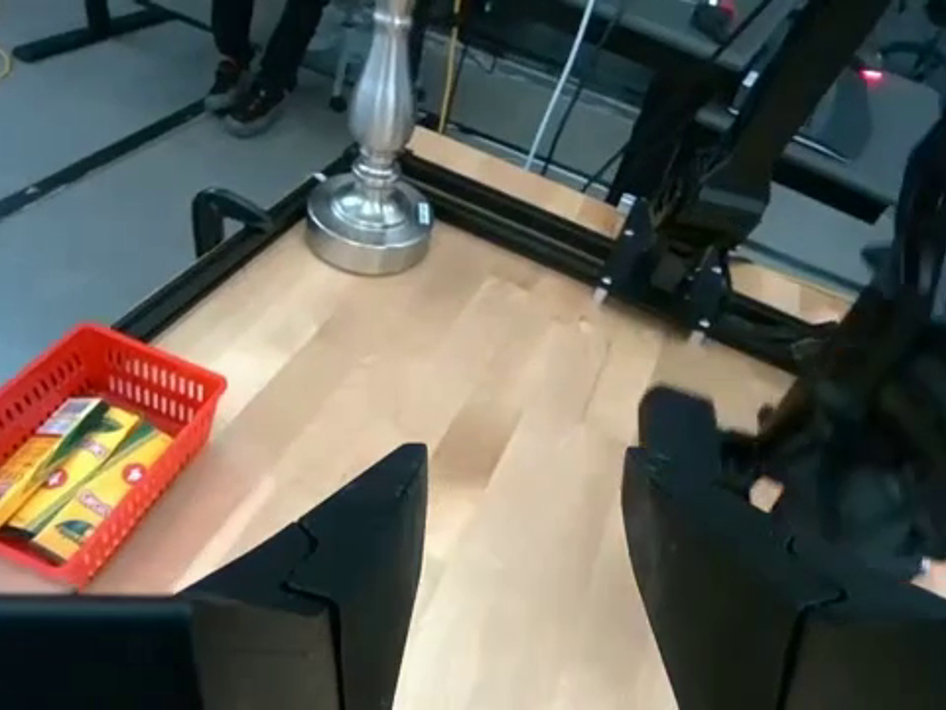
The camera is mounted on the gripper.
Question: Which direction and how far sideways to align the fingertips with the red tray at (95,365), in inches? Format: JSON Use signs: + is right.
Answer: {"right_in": -11}

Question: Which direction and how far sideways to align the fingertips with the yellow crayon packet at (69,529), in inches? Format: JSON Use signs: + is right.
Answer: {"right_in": -10}

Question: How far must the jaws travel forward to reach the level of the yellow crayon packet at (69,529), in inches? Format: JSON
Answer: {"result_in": 9}

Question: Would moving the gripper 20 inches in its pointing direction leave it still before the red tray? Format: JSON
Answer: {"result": false}

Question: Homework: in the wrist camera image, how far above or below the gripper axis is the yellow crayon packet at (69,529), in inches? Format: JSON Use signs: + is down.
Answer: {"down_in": 7}

